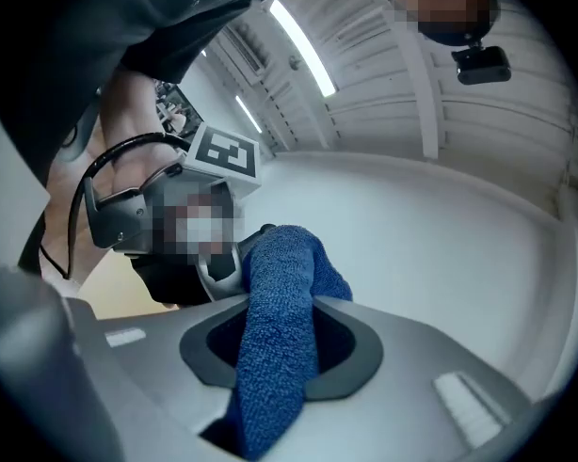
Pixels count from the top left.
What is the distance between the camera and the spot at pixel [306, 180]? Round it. 2.0 m
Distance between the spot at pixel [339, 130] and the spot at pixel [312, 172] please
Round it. 0.9 m
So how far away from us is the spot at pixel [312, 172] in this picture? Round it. 2.1 m
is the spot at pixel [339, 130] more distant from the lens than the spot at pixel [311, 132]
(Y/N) N
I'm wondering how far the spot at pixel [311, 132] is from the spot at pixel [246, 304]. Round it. 3.3 m
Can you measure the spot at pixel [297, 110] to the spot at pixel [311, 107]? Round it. 0.8 m
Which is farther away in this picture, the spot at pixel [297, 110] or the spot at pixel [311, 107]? the spot at pixel [297, 110]
